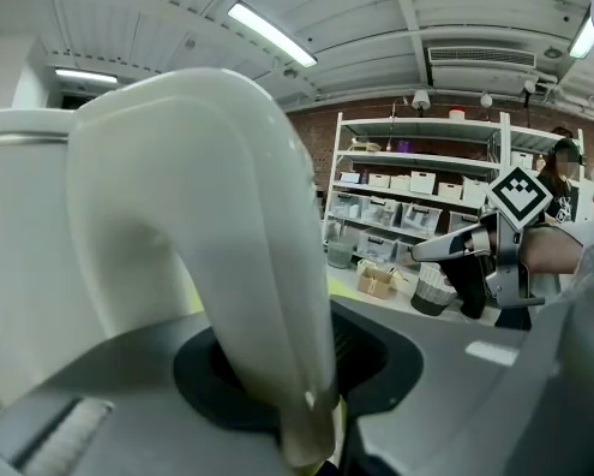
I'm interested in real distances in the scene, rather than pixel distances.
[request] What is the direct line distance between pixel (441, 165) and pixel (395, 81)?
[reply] About 5.4 ft.
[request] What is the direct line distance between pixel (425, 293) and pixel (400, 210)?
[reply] About 3.0 ft.
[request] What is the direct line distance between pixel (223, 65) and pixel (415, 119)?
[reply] About 10.2 ft.
